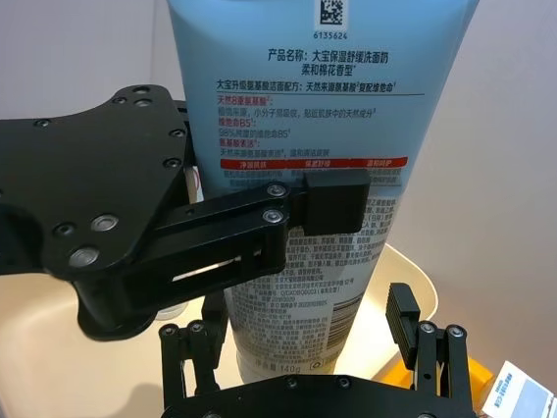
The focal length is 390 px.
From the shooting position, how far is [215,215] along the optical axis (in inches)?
3.69

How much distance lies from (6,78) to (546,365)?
0.691 metres

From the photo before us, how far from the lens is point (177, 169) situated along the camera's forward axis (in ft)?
0.335

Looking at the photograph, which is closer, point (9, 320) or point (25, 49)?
point (9, 320)

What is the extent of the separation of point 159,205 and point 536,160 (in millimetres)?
313

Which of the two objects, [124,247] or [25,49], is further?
[25,49]

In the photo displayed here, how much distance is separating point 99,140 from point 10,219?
0.104ft

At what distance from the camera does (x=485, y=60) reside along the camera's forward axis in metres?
0.308

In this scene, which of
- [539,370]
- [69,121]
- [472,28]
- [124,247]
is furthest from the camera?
[539,370]

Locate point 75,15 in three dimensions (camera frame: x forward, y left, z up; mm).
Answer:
(523, 273, 260)

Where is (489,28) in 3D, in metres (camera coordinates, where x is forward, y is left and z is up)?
(0.301, -0.166, 0.142)

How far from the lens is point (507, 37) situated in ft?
0.964

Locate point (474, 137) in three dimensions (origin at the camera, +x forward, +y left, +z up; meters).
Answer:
(0.328, -0.168, 0.061)

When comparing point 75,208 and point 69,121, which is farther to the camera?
point 69,121

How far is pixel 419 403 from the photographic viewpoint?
0.111 meters

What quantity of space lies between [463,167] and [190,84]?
1.014ft

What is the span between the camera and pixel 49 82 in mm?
542

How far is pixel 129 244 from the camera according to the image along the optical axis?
8.1 cm

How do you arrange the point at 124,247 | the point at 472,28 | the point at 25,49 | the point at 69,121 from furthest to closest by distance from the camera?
the point at 25,49 → the point at 472,28 → the point at 69,121 → the point at 124,247

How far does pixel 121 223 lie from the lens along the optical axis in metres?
0.085

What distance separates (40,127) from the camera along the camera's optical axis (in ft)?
0.372

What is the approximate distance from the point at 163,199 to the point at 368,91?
57 mm

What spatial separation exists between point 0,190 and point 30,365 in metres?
0.284
